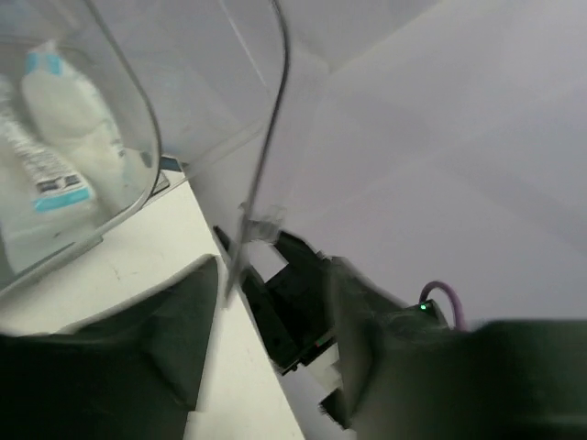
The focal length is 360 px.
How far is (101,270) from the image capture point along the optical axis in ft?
1.592

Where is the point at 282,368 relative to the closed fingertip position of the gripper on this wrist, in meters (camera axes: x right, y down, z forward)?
(0.003, 0.090, 0.114)

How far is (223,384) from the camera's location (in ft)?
1.918

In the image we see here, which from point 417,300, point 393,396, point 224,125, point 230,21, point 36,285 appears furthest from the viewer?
point 224,125

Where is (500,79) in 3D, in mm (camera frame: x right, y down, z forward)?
(380, -257, 633)

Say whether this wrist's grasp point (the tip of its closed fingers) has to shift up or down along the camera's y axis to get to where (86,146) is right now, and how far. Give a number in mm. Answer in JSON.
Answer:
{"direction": "up", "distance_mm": 89}

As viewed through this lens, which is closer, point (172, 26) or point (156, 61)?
point (172, 26)

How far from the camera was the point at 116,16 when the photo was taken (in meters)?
0.388

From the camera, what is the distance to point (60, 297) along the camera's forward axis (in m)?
0.417

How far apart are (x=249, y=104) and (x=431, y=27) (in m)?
0.378

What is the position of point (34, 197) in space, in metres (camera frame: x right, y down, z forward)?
(-0.194, -0.020, 0.274)

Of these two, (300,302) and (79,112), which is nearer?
(300,302)

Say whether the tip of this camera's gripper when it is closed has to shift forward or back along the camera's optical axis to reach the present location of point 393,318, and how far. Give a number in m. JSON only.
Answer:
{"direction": "back", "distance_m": 0.068}

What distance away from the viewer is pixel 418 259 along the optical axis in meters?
0.682

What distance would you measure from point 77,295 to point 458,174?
2.083 ft

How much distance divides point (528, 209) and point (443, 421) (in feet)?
2.290

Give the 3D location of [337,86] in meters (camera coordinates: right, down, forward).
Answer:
(0.105, -0.280, 0.735)

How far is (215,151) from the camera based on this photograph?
0.835 meters

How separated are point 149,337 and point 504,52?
77.1 centimetres

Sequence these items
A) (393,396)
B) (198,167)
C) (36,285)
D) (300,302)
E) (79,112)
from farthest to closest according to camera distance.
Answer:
(198,167)
(36,285)
(79,112)
(300,302)
(393,396)

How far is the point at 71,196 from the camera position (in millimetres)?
304

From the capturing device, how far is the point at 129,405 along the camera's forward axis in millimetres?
63

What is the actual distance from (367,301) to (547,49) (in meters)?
0.739

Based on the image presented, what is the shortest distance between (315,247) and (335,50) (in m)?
0.386

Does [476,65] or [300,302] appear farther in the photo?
[476,65]

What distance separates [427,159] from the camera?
675 millimetres

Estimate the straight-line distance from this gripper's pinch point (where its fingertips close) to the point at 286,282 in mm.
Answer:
145
